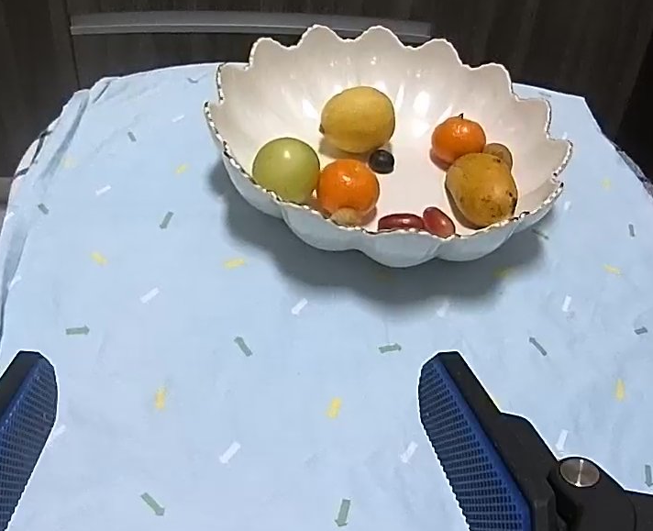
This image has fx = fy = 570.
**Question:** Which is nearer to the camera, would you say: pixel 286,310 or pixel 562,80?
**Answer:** pixel 286,310

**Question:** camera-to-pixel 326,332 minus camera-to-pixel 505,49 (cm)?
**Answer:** -51.5

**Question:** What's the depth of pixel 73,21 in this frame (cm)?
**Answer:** 76.7

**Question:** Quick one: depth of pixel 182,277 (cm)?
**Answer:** 36.2

